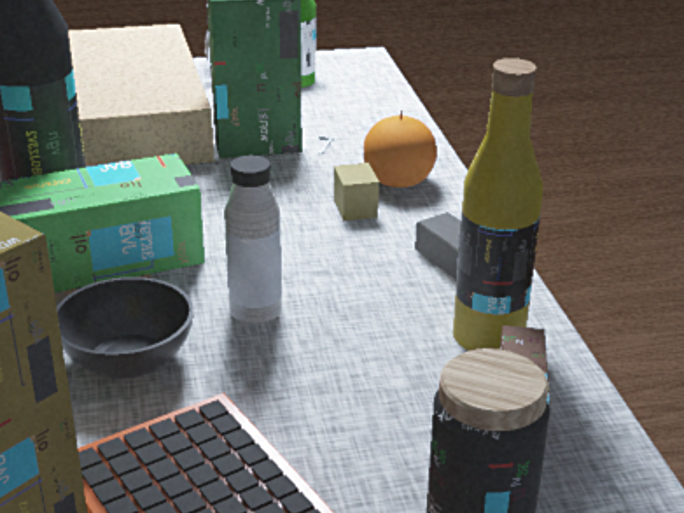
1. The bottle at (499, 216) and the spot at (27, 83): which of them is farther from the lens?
The spot at (27, 83)
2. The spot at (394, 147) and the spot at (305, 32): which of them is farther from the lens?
The spot at (305, 32)
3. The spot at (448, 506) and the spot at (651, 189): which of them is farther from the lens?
The spot at (651, 189)
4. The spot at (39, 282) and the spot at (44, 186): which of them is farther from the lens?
The spot at (44, 186)
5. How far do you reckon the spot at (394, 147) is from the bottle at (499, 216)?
286 millimetres
